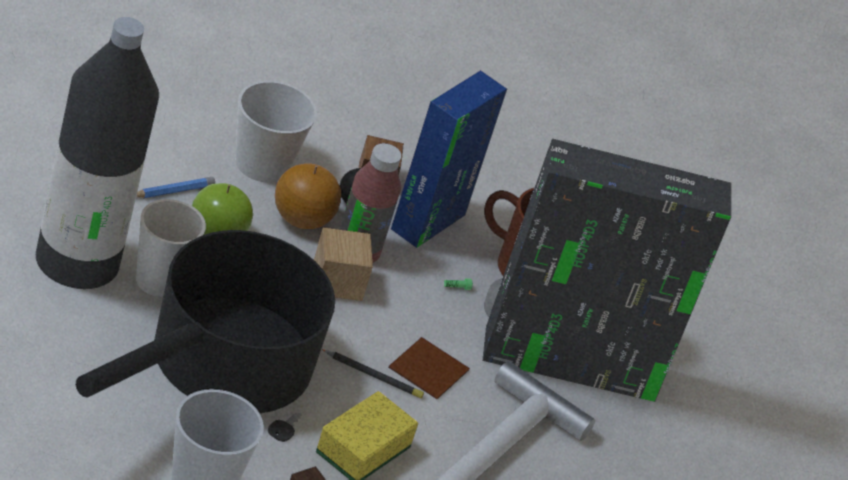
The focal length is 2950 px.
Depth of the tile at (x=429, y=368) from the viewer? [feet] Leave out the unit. 10.0
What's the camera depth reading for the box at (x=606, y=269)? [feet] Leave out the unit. 9.8
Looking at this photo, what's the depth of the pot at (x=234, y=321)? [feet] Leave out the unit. 9.9
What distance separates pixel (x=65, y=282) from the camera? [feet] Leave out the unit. 9.9
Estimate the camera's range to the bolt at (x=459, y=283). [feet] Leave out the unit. 10.3
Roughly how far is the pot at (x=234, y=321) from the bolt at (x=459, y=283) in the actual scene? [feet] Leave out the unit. 0.9
